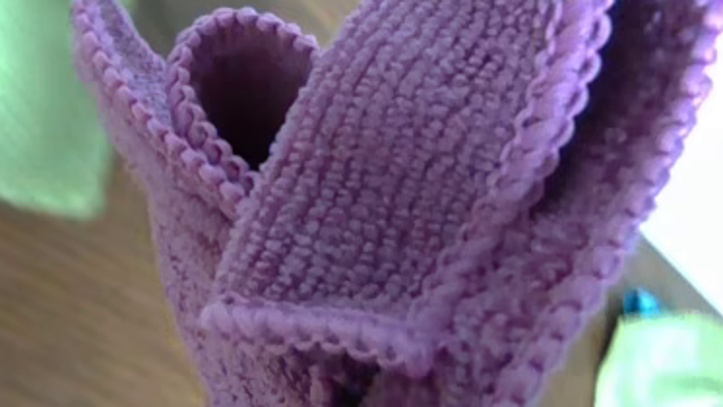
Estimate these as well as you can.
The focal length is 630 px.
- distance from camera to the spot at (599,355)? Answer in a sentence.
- I'd say 50.7cm.
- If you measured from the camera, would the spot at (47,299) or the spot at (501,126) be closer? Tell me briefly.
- Going with the spot at (501,126).
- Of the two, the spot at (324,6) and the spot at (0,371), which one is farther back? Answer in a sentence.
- It would be the spot at (324,6).
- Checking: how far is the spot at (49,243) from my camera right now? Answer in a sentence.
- Its depth is about 22.5cm.
